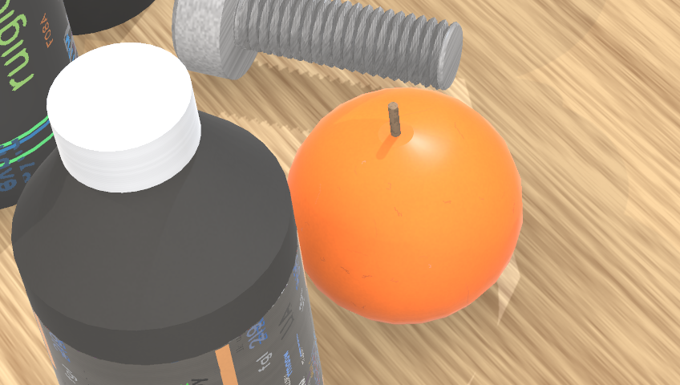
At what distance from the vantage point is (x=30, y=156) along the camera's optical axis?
538 millimetres

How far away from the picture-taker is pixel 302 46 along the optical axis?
1.826ft

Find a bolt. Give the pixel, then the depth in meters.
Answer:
(315, 38), 0.555 meters

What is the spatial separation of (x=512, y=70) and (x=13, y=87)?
0.146m

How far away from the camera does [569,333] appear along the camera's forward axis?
51.1 centimetres

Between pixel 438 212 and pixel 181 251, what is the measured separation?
0.290 feet

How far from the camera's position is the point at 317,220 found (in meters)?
0.485

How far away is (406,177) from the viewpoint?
1.568 feet

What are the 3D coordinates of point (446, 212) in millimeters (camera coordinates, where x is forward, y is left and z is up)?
(478, -26, -5)

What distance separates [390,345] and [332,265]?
38 mm

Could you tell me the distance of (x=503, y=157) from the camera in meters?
0.493

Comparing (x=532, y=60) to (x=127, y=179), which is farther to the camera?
(x=532, y=60)

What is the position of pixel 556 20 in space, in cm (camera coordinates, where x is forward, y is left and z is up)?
(58.2, -6.4, 5.1)

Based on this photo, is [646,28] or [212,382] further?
[646,28]

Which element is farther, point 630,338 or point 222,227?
point 630,338

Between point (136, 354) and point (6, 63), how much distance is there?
0.122 meters

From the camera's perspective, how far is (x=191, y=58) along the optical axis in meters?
0.561

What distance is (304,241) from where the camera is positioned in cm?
49.2
